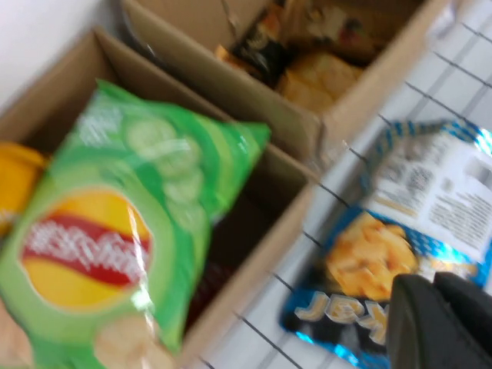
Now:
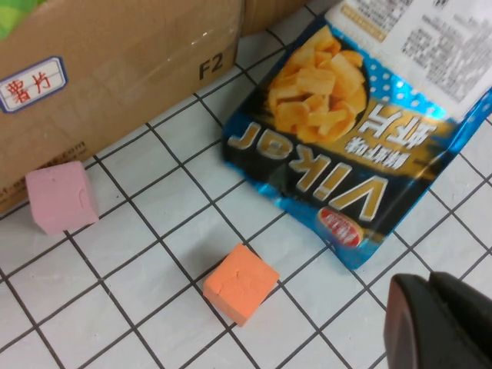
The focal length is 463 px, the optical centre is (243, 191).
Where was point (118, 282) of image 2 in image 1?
out of view
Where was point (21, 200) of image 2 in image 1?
out of view
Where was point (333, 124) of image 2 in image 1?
hidden
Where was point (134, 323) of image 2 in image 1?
out of view
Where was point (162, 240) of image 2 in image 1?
out of view
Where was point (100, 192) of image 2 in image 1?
out of view
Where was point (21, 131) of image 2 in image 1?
out of view
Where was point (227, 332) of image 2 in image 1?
out of view
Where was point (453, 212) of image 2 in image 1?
out of view
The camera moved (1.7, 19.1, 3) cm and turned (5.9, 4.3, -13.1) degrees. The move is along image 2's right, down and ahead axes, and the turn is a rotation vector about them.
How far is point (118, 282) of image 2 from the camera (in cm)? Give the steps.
In image 1: out of view, so can't triangulate
Depth by eye: about 31.5 cm
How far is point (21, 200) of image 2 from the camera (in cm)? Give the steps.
In image 1: out of view, so can't triangulate
Depth by eye: about 33.0 cm
